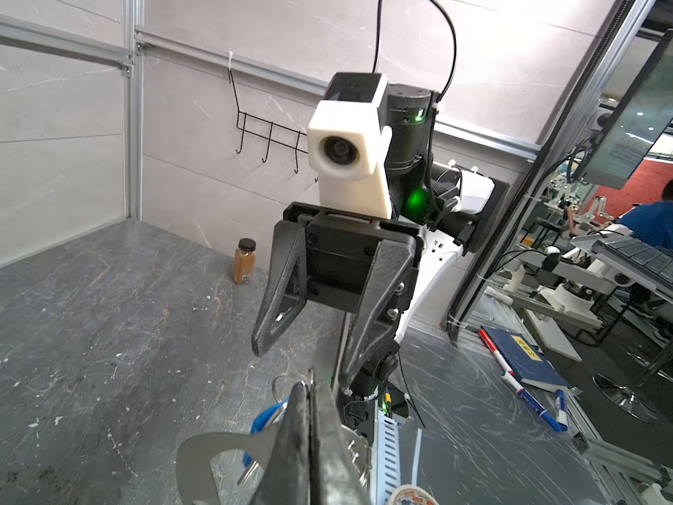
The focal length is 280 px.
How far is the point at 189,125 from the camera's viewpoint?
2.434 feet

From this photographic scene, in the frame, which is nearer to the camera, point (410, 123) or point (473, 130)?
point (410, 123)

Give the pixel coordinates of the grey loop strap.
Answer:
(214, 446)

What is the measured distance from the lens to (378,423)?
1.716 feet

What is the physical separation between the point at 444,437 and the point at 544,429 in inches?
9.72

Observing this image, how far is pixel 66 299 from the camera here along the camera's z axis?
510 millimetres

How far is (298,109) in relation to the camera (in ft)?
2.255

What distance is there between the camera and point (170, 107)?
0.729 metres

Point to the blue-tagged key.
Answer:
(263, 420)

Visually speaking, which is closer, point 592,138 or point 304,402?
point 304,402

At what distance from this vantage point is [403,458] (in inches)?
19.23

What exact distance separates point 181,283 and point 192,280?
2.8 cm

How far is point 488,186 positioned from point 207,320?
57.7 cm

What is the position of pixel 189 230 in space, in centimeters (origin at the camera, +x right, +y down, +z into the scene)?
(-47.7, -6.8, 86.9)

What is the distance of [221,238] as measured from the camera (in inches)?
34.10

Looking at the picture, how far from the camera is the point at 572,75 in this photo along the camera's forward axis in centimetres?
59.7

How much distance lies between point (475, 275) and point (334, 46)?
2.039ft

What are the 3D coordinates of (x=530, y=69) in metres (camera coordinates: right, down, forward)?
(0.395, -0.353, 0.602)

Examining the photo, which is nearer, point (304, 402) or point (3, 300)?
point (304, 402)
